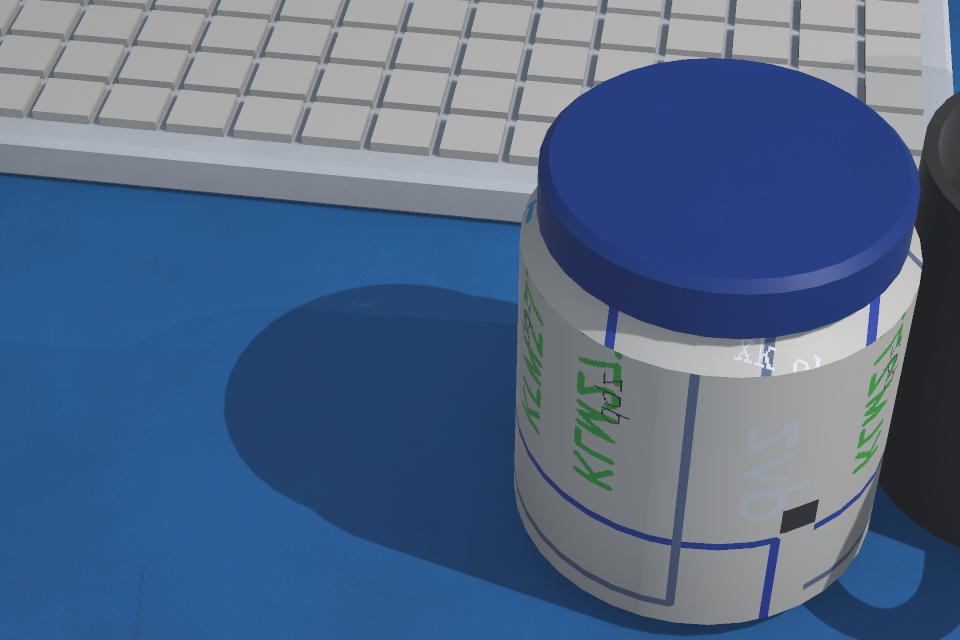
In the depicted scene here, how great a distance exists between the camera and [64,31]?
55.6 centimetres

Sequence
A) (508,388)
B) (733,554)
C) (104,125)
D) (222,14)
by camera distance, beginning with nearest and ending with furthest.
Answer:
1. (733,554)
2. (508,388)
3. (104,125)
4. (222,14)

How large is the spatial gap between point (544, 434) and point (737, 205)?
0.067 metres

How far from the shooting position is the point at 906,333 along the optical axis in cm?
38.4

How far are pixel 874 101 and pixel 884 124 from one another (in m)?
0.151

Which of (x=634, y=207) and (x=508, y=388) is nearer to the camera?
(x=634, y=207)

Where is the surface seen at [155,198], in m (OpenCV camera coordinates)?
(-0.089, -0.033, 0.526)

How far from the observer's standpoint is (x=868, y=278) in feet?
1.177

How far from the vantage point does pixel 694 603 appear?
0.405 meters

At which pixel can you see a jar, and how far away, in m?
(711, 336), 0.358 m

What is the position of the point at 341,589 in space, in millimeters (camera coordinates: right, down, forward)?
(-31, 60, 424)

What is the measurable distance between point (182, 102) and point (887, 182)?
22.9cm

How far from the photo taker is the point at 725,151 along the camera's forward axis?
379mm

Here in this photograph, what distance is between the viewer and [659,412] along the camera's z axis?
1.212ft

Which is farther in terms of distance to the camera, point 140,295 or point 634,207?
point 140,295

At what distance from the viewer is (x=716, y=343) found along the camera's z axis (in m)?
0.360

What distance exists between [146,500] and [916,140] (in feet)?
0.751

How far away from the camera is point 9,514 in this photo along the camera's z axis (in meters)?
0.440
